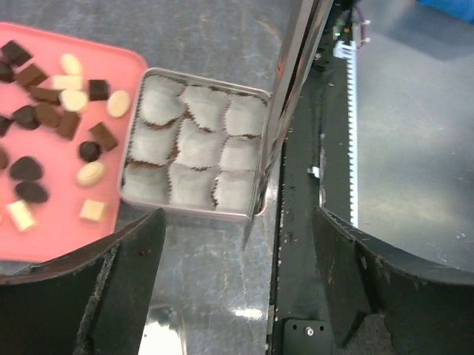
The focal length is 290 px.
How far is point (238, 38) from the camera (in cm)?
49.0
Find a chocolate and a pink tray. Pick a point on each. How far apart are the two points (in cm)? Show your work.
Chocolate: pixel (101, 133), depth: about 38.1 cm
Pink tray: pixel (60, 233), depth: about 35.6 cm
Gap across the image: about 13.3 cm
Depth gap = 38.1 - 35.6 = 2.5 cm
Distance = sqrt(gap across the image^2 + depth gap^2) = sqrt(13.3^2 + 2.5^2) = 13.5 cm
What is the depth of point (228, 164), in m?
0.406
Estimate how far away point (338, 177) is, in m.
0.467
